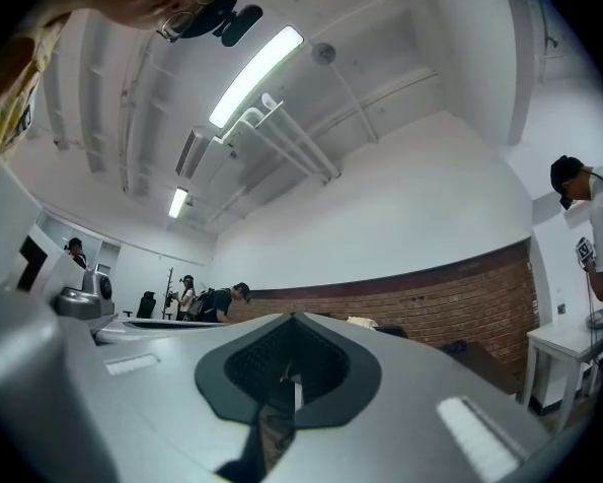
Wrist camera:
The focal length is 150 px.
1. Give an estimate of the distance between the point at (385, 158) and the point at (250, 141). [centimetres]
179.5 centimetres.
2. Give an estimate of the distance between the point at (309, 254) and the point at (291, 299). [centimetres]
71.4 centimetres.
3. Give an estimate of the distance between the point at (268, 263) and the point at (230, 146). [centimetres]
174.3 centimetres.
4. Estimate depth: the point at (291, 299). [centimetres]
206.5 centimetres.
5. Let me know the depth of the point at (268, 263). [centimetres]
242.3 centimetres.
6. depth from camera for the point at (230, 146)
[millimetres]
1493 millimetres.
